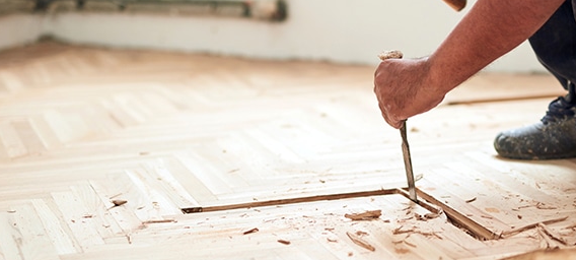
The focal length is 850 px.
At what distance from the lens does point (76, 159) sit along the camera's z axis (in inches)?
83.9

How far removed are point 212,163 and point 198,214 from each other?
0.38 metres

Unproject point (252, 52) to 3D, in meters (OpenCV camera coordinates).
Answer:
(-0.15, -0.33, 3.64)

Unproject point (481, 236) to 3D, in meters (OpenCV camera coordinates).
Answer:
(0.35, 0.19, 1.51)

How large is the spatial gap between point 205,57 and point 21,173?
167 centimetres

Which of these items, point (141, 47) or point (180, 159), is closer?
point (180, 159)

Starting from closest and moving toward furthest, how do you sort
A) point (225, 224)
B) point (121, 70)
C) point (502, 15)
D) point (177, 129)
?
point (502, 15) → point (225, 224) → point (177, 129) → point (121, 70)

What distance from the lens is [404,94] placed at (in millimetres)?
1535

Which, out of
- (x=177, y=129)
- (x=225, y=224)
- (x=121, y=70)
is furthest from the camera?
(x=121, y=70)

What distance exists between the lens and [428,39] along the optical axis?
10.8 ft

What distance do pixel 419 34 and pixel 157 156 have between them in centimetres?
149

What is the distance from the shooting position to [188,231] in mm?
1611

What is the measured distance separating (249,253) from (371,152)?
71cm

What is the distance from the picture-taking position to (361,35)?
3.42m

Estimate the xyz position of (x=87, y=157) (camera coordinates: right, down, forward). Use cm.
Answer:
(-49, 7, 215)

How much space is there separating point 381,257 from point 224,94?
5.10 feet

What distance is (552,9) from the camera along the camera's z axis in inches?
54.1

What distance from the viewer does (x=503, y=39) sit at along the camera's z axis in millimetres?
1394

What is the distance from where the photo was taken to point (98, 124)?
8.20 feet

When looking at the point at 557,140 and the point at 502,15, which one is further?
the point at 557,140

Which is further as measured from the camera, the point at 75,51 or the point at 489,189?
the point at 75,51

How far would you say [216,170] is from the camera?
6.64ft

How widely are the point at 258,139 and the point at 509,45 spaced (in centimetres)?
101
